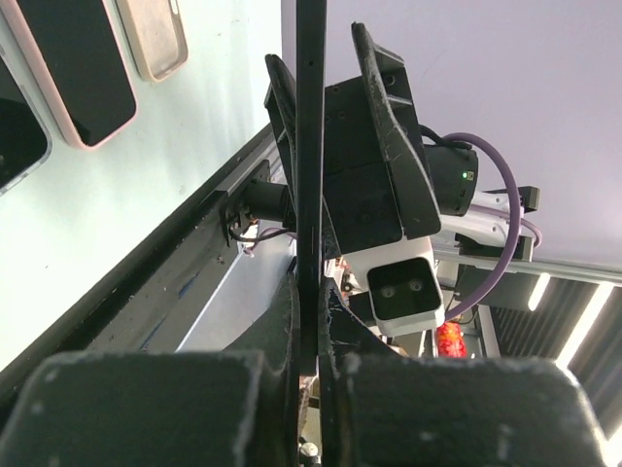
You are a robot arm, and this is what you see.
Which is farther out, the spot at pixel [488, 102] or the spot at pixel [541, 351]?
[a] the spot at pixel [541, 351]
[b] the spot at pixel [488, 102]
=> a
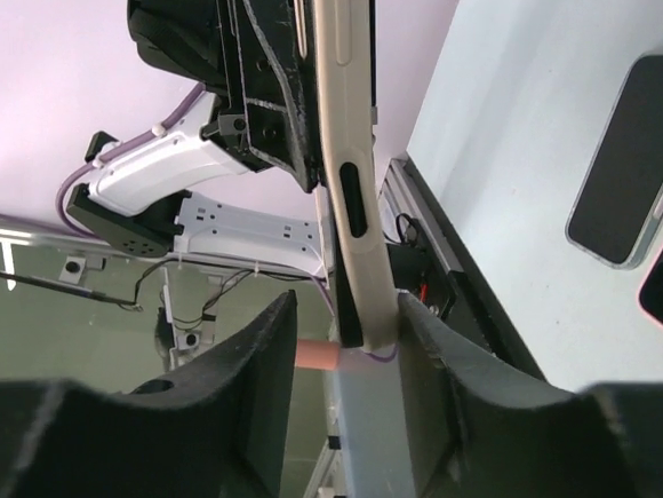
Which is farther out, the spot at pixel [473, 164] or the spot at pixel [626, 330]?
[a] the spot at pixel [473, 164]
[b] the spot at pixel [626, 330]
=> a
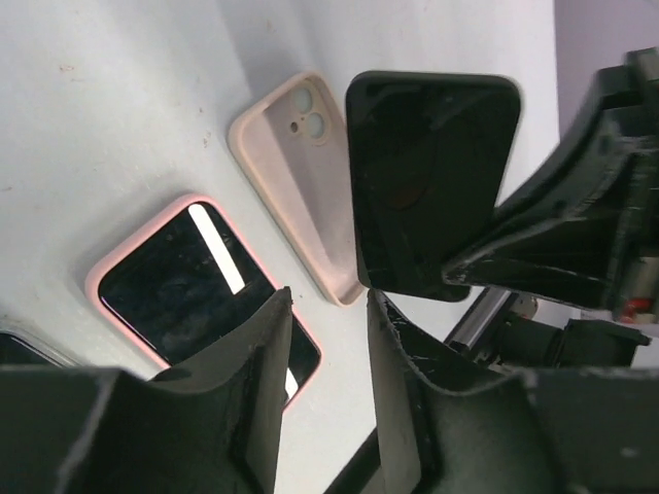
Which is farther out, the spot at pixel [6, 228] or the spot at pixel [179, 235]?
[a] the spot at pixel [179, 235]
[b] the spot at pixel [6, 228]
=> a
